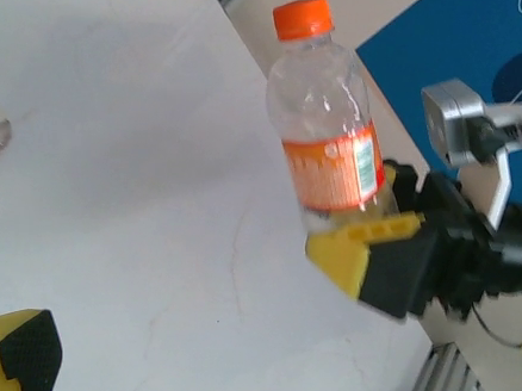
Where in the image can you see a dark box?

I can't answer that: there isn't a dark box in the photo.

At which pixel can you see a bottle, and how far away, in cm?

323,129, 24.9 cm

